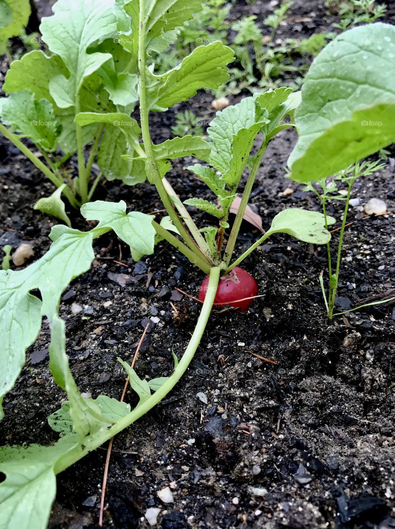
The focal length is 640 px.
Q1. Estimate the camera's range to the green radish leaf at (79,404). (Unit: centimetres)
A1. Approximately 23 centimetres

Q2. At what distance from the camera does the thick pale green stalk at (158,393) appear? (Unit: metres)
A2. Approximately 0.25 metres

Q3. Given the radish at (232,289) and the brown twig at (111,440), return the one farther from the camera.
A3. The radish

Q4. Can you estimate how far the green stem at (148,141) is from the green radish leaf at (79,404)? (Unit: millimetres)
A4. Approximately 121 millimetres

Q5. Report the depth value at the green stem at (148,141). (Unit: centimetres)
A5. Approximately 28 centimetres

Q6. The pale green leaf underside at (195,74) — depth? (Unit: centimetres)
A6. Approximately 28 centimetres

